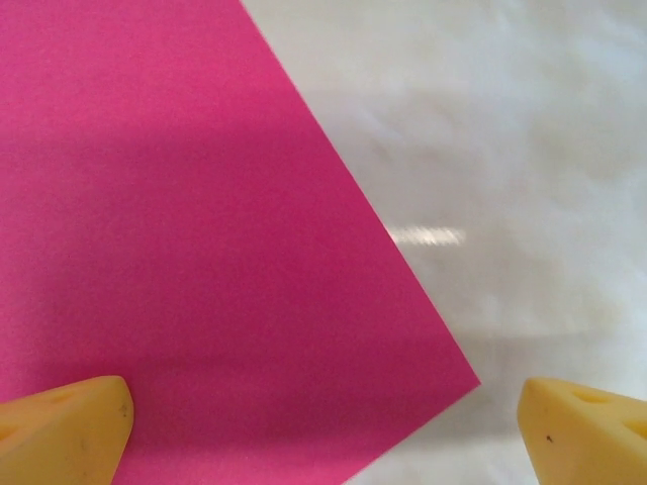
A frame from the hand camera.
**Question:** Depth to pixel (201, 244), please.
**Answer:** 9.4 cm

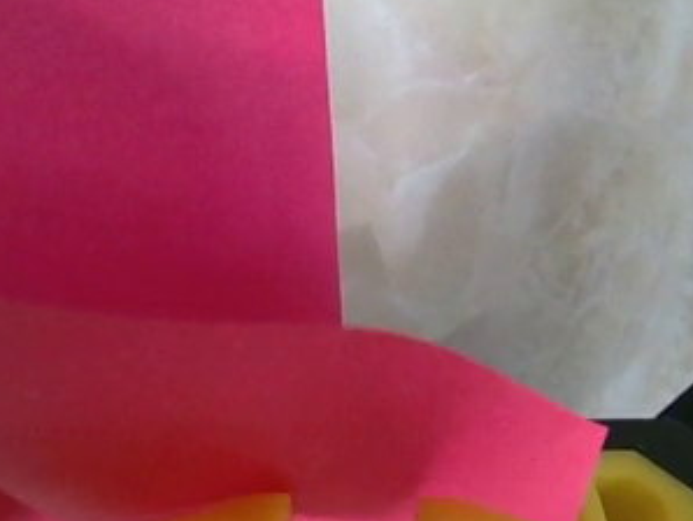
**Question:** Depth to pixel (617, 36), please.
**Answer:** 18.7 cm

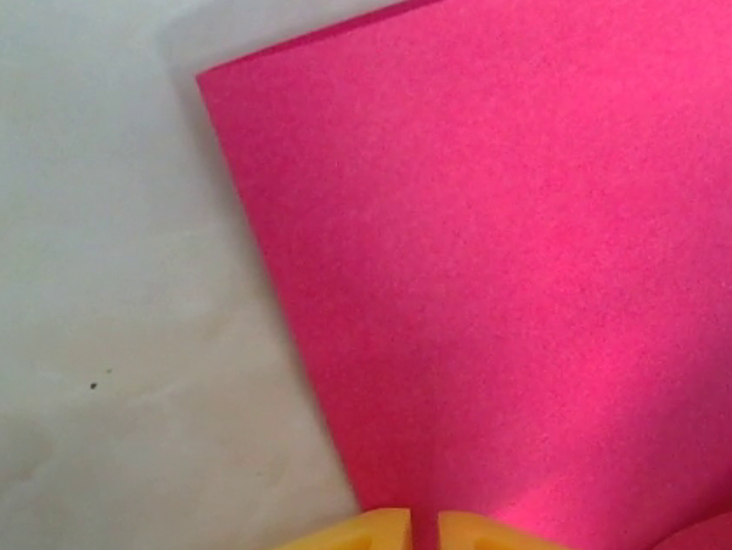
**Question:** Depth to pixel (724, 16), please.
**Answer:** 8.8 cm

